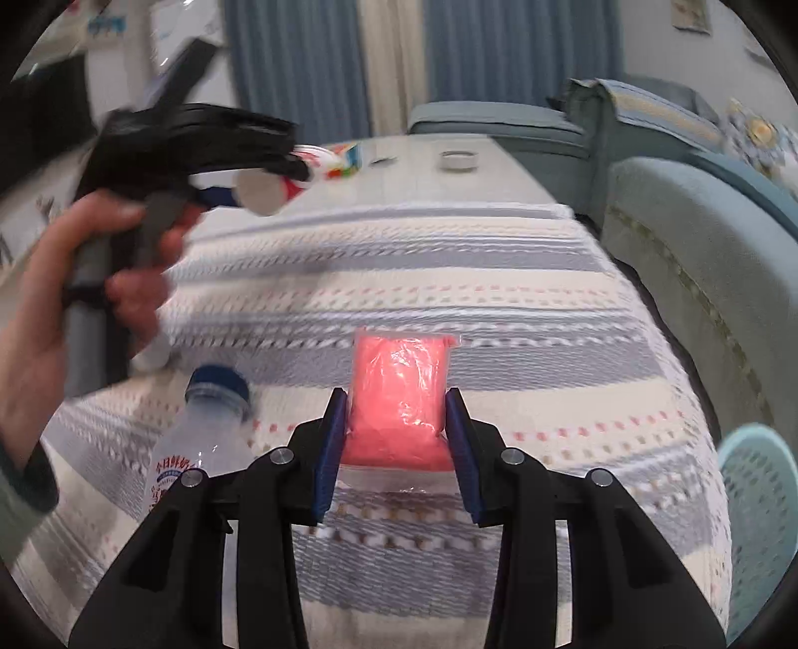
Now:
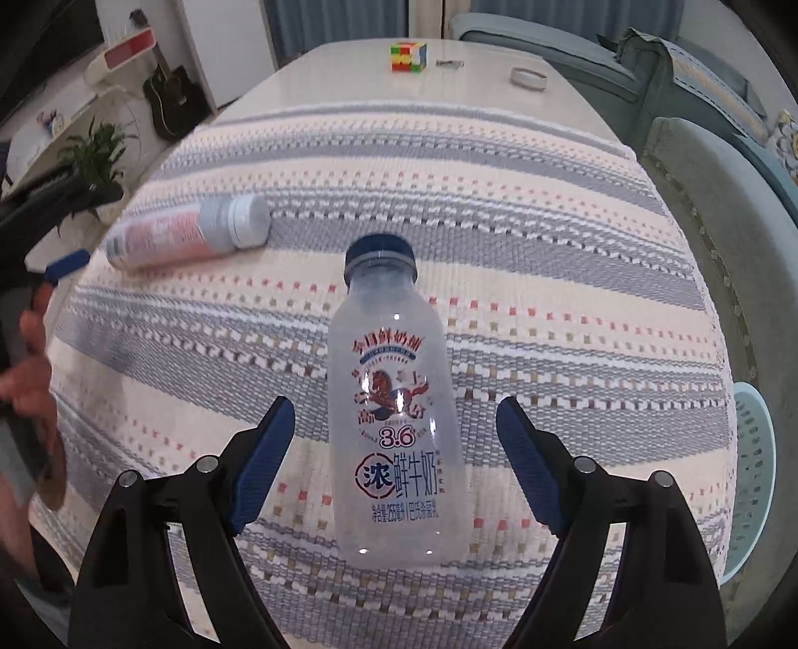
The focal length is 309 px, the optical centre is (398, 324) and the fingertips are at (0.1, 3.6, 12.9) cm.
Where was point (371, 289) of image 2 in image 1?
[191, 419]
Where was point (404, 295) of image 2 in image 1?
[222, 428]
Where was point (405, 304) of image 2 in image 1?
[224, 436]
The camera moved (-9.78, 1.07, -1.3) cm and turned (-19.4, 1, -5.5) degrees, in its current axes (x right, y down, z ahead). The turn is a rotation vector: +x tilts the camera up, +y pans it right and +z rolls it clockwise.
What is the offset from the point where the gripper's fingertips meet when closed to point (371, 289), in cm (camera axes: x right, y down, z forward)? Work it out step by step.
Match in image 1: (191, 419)
Lens distortion: too large to triangulate
Depth by eye ≈ 14.5 cm
Right of the camera = (x − centre x) × depth / focal length = (371 − 398) × 14.5 / 309 = -1.3 cm
Down from the camera = (y − centre y) × depth / focal length = (289 − 324) × 14.5 / 309 = -1.6 cm
Offset = (right, down, depth) − fingertips = (-1.3, -1.6, 14.5) − (0.1, 3.6, 12.9) = (-1.4, -5.2, 1.6) cm
Would the fingertips close on that exact spot? no
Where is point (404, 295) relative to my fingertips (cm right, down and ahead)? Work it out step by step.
Match in image 1: (222, 428)
Lens distortion: too large to triangulate
Depth by eye ≈ 14.2 cm
Right of the camera = (x − centre x) × depth / focal length = (404 − 398) × 14.2 / 309 = 0.3 cm
Down from the camera = (y − centre y) × depth / focal length = (295 − 324) × 14.2 / 309 = -1.3 cm
Offset = (right, down, depth) − fingertips = (0.3, -1.3, 14.2) − (0.1, 3.6, 12.9) = (0.2, -4.9, 1.3) cm
Would the fingertips close on that exact spot? no
